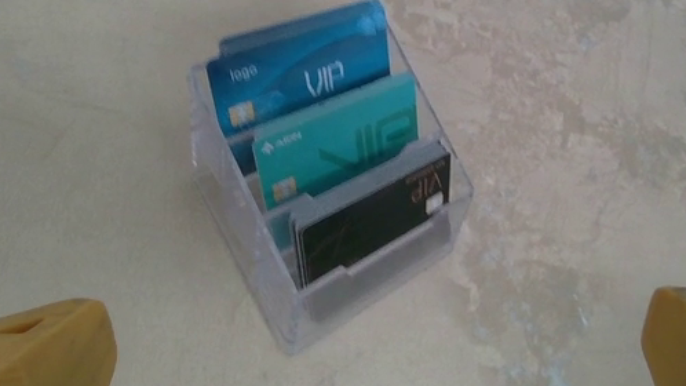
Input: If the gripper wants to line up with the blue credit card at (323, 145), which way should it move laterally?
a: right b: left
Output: b
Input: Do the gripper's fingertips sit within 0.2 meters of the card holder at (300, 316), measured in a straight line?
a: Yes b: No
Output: a
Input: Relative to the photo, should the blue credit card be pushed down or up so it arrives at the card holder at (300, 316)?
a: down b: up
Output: a
